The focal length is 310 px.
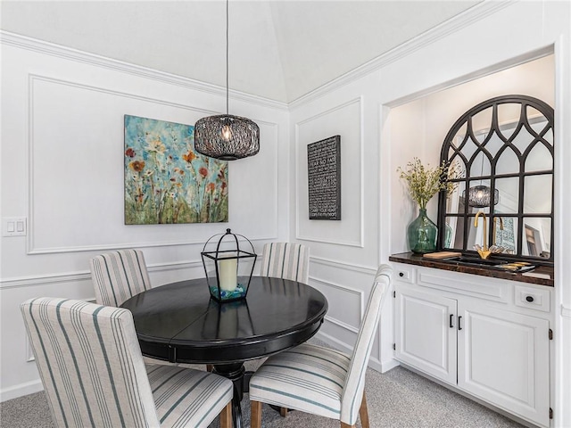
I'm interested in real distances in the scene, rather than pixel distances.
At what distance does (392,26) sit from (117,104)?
93.4 inches

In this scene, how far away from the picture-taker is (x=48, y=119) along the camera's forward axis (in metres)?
2.41

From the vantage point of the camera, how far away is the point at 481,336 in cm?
203

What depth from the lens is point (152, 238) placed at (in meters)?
2.90

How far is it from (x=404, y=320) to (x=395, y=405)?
0.65 metres

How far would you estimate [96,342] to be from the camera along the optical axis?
972mm

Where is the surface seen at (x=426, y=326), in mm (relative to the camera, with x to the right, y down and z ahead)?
(1090, 870, 2367)

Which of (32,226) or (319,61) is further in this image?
(319,61)

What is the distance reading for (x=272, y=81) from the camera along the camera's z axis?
137 inches

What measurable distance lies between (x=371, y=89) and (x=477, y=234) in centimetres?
154

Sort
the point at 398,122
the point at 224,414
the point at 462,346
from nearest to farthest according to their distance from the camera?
the point at 224,414
the point at 462,346
the point at 398,122

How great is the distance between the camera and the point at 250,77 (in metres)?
3.32

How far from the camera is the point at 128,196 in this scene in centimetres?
275

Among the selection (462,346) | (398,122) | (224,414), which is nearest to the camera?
(224,414)

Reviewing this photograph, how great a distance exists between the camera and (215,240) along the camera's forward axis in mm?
3281

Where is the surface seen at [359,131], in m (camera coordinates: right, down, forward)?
(0.68, -0.75, 2.81)

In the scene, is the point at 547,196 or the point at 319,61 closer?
the point at 547,196

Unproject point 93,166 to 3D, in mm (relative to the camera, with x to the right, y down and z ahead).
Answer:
(-1630, -405, 2604)

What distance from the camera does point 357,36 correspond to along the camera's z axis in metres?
2.58

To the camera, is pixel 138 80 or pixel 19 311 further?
pixel 138 80

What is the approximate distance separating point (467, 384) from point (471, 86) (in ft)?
7.72

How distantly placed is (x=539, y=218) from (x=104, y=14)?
12.0 ft

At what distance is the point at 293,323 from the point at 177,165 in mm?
2087
